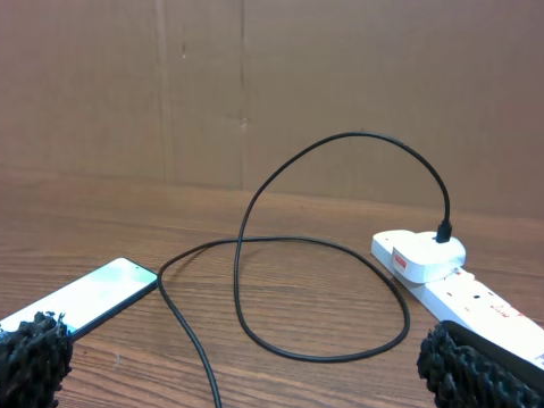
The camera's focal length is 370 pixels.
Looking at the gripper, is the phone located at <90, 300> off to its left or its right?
Left.
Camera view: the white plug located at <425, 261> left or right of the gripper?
Right.
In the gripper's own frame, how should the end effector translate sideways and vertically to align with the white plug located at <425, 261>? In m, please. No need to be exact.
Right by 0.17 m, down by 0.13 m.
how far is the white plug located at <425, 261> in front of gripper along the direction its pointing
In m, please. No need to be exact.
0.24 m.
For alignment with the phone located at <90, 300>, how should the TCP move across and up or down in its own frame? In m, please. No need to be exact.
Left by 0.17 m, down by 0.18 m.
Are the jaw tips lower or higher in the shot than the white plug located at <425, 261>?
Lower.
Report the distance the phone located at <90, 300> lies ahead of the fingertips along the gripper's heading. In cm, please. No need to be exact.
23 cm.
